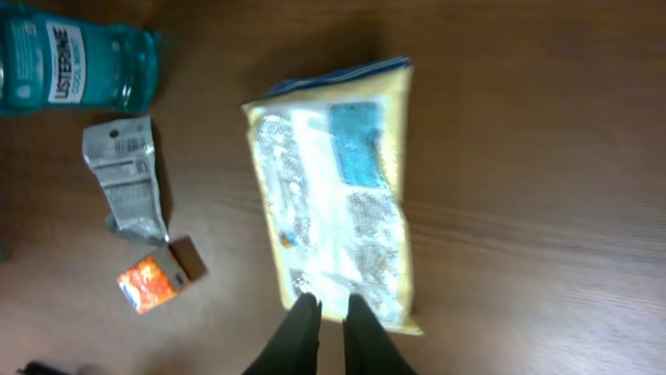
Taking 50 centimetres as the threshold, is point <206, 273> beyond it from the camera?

no

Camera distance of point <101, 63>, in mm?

Point <101, 63> sits about 273 millimetres away.

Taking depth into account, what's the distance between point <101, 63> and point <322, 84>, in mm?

It's about 188 millimetres.

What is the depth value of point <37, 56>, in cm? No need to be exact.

23 centimetres or so.

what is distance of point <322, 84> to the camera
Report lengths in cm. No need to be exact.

Close to 24 centimetres.

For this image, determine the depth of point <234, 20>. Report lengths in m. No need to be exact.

Estimated at 0.29 metres.

